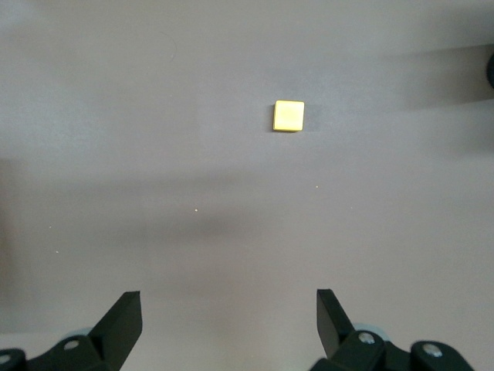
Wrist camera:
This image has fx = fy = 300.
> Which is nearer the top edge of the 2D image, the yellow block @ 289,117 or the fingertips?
the yellow block @ 289,117
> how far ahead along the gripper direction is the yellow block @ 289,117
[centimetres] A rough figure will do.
39cm
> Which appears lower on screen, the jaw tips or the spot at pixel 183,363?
the spot at pixel 183,363
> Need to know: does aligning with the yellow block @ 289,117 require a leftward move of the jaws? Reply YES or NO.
NO
